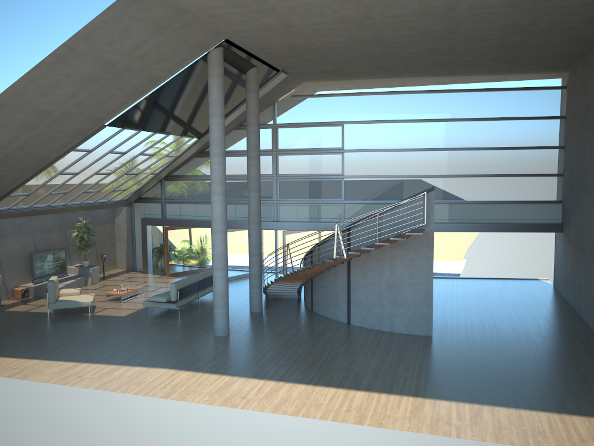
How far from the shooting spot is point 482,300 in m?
16.0

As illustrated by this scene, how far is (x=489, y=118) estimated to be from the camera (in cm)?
1701

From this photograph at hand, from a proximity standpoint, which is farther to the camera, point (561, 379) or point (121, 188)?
point (121, 188)

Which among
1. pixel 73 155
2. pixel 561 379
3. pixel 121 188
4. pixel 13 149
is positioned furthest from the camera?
pixel 121 188

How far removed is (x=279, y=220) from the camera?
18.7 metres

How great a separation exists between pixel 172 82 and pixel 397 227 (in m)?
6.56

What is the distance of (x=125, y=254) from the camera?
21.8m

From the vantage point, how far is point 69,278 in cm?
1831

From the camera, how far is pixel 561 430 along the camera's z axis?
7.87m

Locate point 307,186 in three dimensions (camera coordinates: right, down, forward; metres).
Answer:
(0.36, -1.29, 18.28)

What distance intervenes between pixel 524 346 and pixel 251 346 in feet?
20.4

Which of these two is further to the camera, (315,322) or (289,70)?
(289,70)

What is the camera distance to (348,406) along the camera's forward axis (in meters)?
8.77

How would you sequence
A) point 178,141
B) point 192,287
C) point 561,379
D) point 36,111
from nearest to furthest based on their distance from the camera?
1. point 561,379
2. point 36,111
3. point 192,287
4. point 178,141

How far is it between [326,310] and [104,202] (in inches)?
395

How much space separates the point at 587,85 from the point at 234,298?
472 inches

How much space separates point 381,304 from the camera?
12918mm

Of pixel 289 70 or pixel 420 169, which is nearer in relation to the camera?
pixel 289 70

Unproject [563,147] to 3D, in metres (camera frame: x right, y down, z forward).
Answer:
(8.70, -2.47, 16.80)

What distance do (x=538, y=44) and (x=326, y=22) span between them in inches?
226

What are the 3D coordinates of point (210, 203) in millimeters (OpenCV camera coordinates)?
(-3302, -740, 19585)

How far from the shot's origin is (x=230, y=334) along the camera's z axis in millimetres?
12785

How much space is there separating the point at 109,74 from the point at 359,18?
536 centimetres
